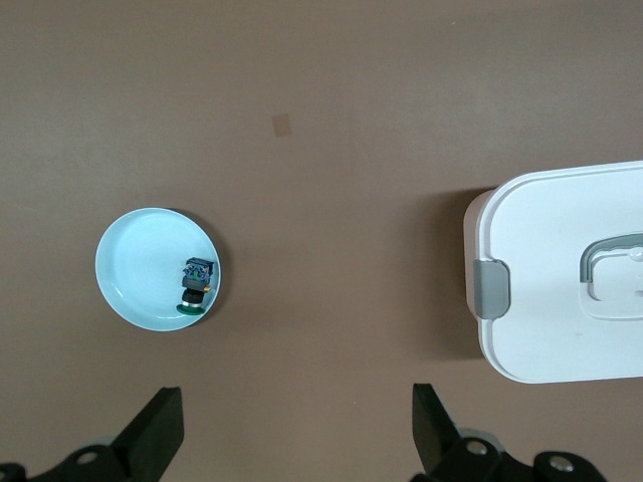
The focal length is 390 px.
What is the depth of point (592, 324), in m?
0.42
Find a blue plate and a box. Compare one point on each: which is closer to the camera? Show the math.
Blue plate: at (136, 272), depth ≈ 58.4 cm
Box: at (563, 276), depth ≈ 40.9 cm
Comparison: 40.9 < 58.4
Closer to the camera: box
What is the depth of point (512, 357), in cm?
42.6
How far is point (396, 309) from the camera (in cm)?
58.2
